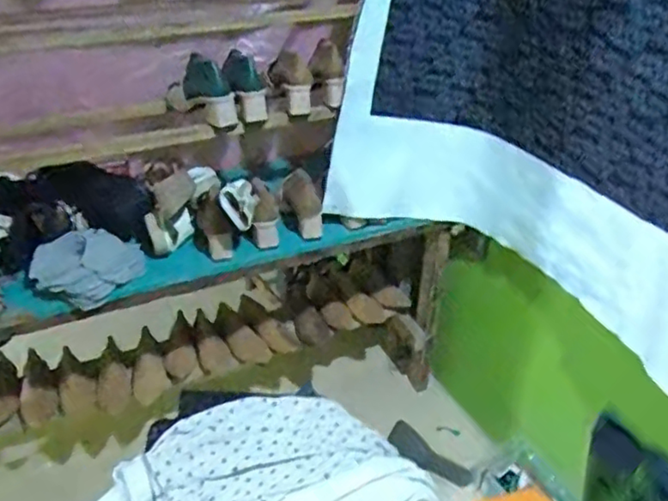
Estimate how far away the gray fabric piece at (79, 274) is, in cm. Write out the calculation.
Opposite edges: (28, 269), (145, 269)
Actual span ≈ 22.7 cm
Span in the image = 145 - 28 = 117 px
Focal length ≈ 640 px
Depth = focal length × actual span / span in the image = 640 × 22.7 / 117 = 124.2 cm
